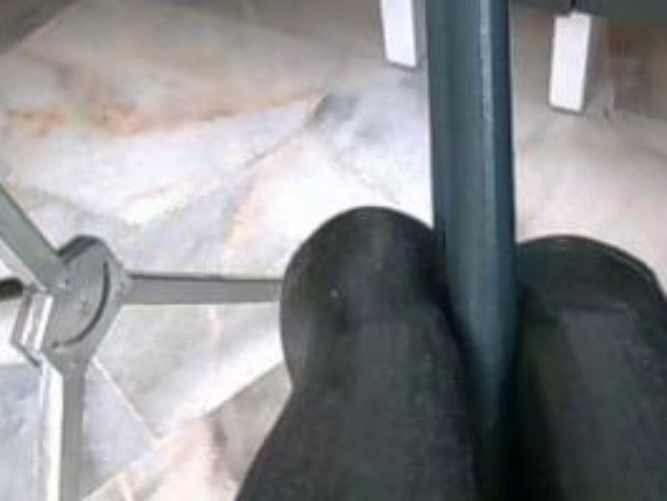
In camera coordinates, the surface at (461, 205) has a depth of 0.08 m.
In the comparison between the surface at (451, 91) and the surface at (44, 3), the closer to the camera is the surface at (451, 91).
The real-world distance between the surface at (451, 91) and the surface at (215, 157) is approximately 1.00 m.
The distance from the camera to the surface at (585, 134) is 1.02 m.
The photo places the surface at (28, 54) at a depth of 1.20 m.
The depth of the surface at (320, 172) is 1.04 m.
From where the picture was taken, the surface at (215, 157) is about 1.07 m away.
